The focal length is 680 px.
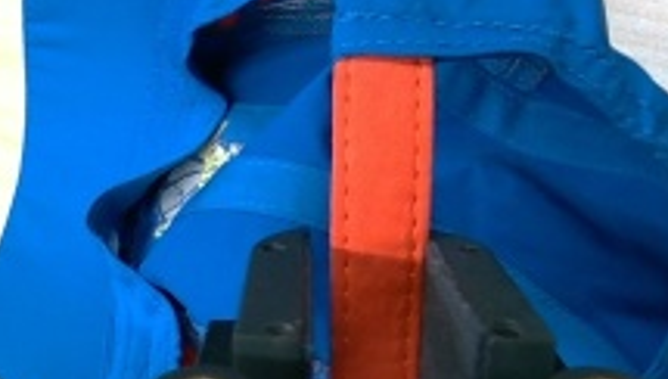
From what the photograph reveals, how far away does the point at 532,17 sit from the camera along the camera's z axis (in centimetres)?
10.1

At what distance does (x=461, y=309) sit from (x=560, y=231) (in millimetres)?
62

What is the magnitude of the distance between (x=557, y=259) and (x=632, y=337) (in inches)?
0.78

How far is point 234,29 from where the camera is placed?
0.197 m

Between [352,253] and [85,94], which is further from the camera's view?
[85,94]

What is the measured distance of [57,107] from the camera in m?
0.268

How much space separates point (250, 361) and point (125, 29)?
0.194 metres

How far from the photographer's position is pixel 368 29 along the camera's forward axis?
0.328 ft

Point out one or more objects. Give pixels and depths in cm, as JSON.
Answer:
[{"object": "orange back strap", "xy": [380, 181], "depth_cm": 9.8}]

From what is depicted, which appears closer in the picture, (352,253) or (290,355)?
(290,355)

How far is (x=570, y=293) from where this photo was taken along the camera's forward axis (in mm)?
133

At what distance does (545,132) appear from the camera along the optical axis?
0.145m

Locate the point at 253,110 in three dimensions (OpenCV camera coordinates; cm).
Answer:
(-2.5, -2.4, 20.6)

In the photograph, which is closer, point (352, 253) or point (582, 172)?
point (352, 253)

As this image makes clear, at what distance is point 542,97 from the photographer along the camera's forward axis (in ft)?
0.478

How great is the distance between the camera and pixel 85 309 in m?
0.239

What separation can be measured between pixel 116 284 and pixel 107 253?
0.012 meters

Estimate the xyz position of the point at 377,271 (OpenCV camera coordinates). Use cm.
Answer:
(0.6, 1.2, 9.8)
